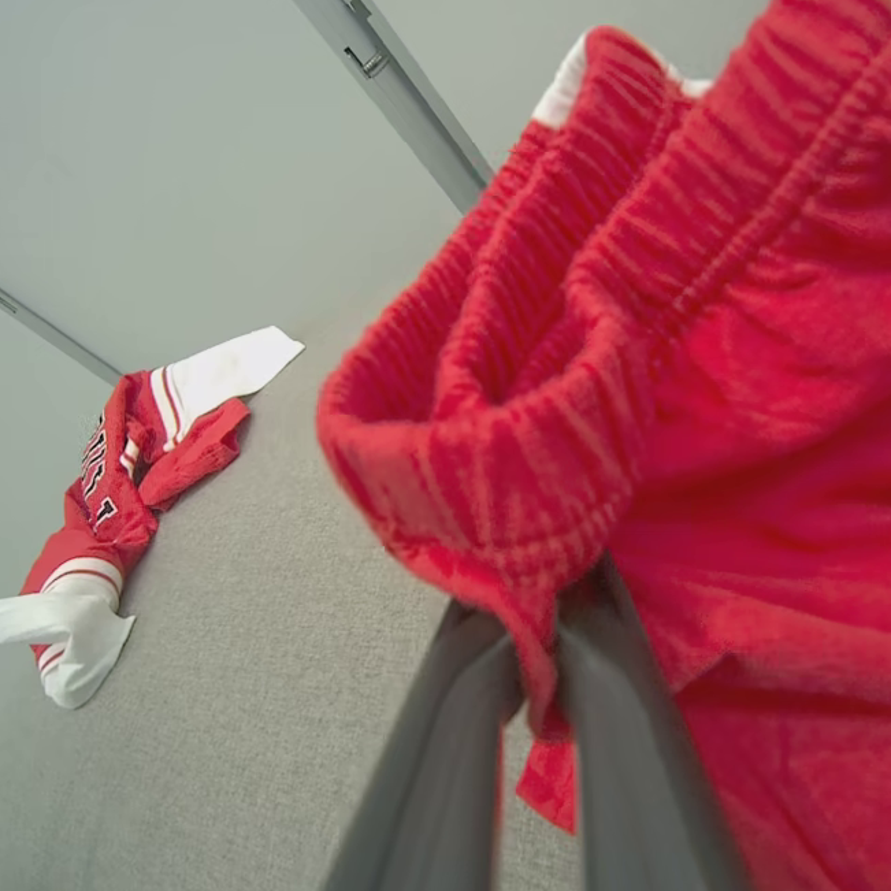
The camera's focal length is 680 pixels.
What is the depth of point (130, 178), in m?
0.846
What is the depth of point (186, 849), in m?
0.270
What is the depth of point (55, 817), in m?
0.357
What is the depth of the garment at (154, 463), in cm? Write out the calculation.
Physical span ≈ 25.8 cm
Edges: (32, 649), (239, 336)
Span in pixels = √((239 - 32)² + (649 - 336)²) = 375 px
Distance from the camera = focal length · physical span / span in pixels = 680 · 25.8 / 375 = 46.8 cm
